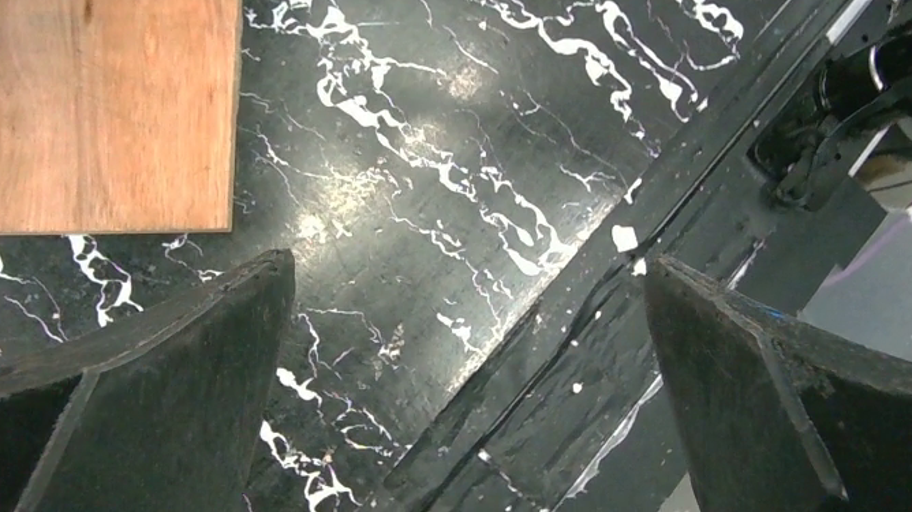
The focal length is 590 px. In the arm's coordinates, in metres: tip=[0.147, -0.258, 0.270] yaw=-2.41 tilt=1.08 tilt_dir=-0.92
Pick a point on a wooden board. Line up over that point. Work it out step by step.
Wooden board: at (75, 73)
Spot straight below the gripper: (414, 295)
Offset right in the picture ~ -0.224 m
Offset up in the picture ~ 0.139 m
Picture right, in the arm's axes = (cos(yaw), sin(yaw)) = (cos(-2.41), sin(-2.41)) = (-0.744, -0.668)
Picture up, in the arm's axes = (-sin(yaw), cos(yaw)) = (0.668, -0.744)
Move = offset right * picture right + offset up * picture up = -0.224 * (-0.744, -0.668) + 0.139 * (0.668, -0.744) = (0.260, 0.046) m
Target = tip + move = (0.147, -0.258) + (0.260, 0.046) = (0.407, -0.212) m
Distance to move = sqrt(0.260**2 + 0.046**2) = 0.264 m
Lined up before moving (within 0.02 m)? 0.264 >= 0.02, so no
